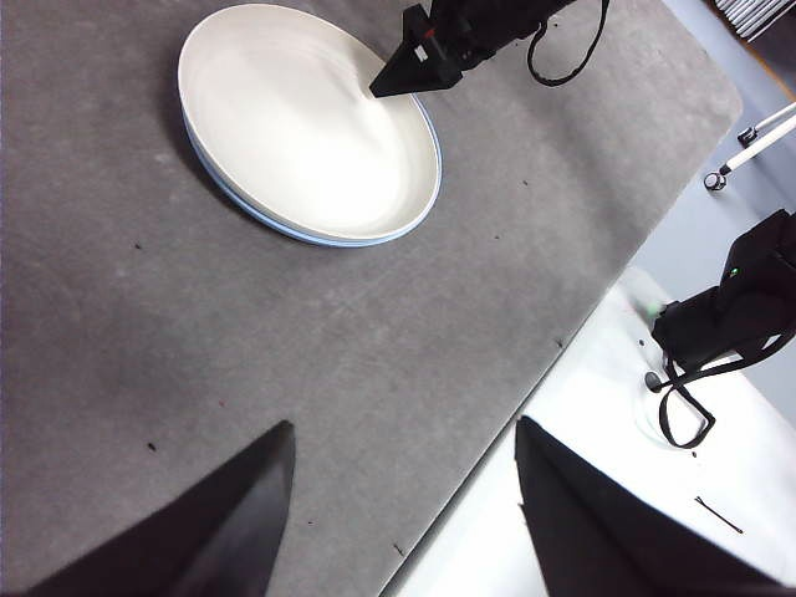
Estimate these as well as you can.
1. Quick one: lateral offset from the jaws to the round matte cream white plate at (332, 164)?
left: 0.059 meters
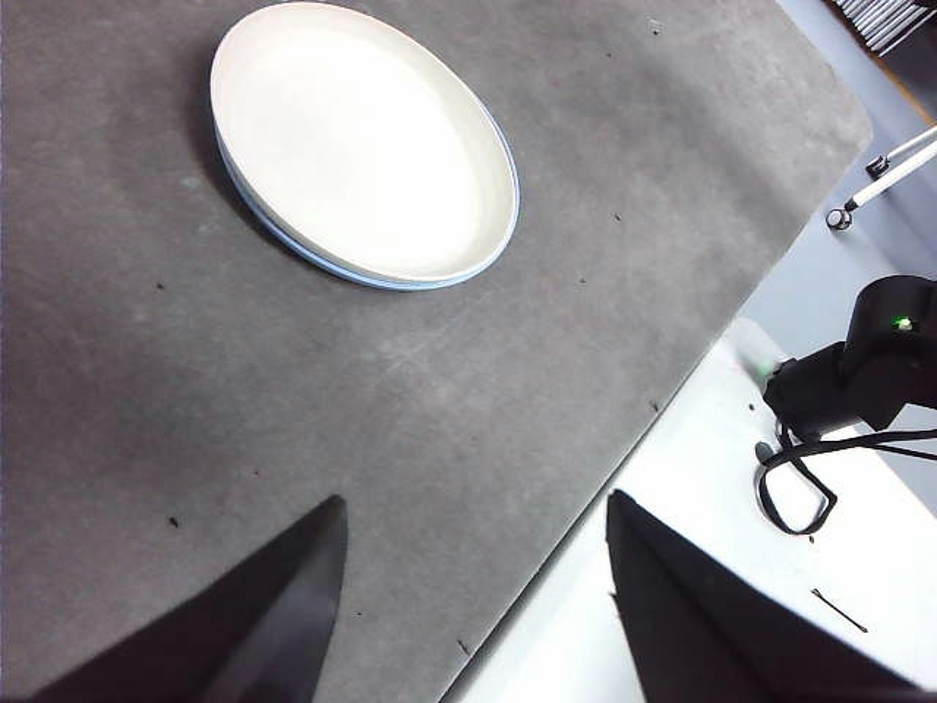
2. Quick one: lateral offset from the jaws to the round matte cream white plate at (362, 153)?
left: 0.079 meters
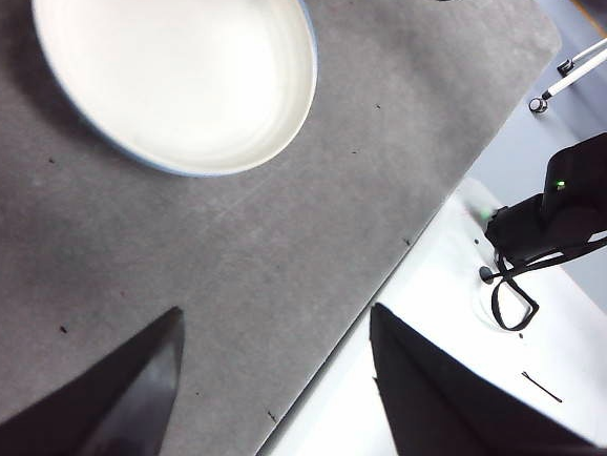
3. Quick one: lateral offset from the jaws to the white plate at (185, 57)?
left: 0.076 meters
